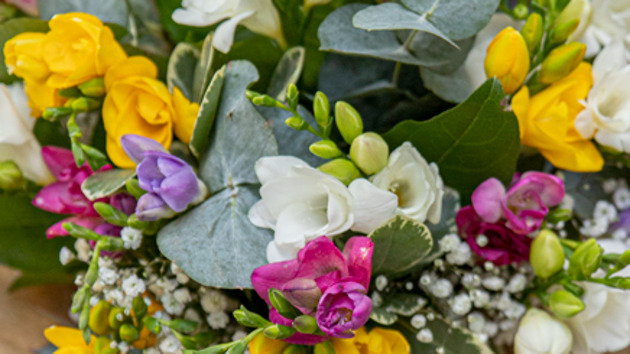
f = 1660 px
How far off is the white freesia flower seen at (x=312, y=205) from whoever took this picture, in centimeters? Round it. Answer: 60 centimeters
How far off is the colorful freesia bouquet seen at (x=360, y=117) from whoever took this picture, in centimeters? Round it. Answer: 63 centimeters
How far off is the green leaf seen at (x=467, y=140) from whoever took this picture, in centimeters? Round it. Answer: 62 centimeters
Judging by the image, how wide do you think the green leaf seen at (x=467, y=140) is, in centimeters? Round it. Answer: 5 centimeters
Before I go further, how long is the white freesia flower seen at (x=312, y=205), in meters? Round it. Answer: 0.05 meters
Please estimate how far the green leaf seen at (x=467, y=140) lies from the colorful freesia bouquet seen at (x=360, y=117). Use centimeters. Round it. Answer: 4 centimeters
